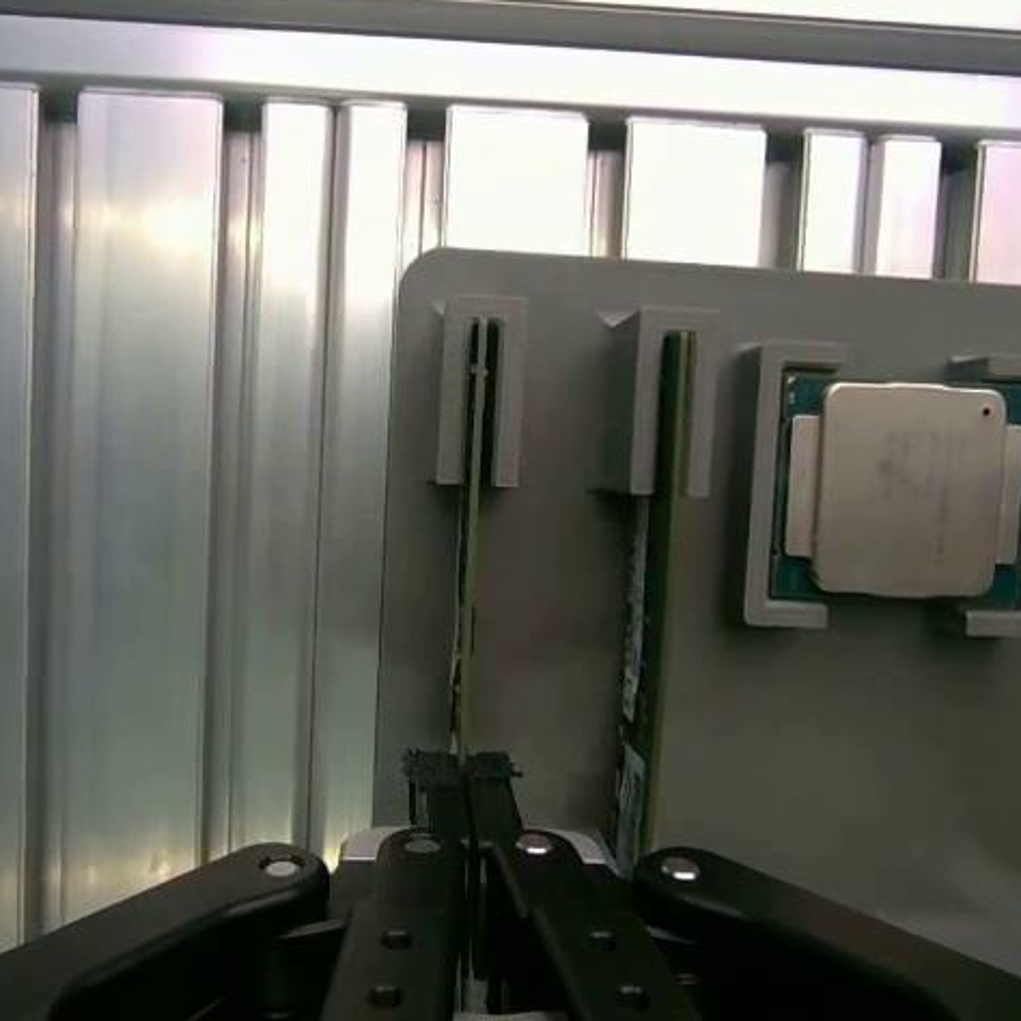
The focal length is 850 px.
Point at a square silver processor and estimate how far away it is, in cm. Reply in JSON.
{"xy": [912, 455], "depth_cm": 17.2}
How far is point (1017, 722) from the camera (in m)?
0.189
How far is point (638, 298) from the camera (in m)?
0.183
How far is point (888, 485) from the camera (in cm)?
17.2
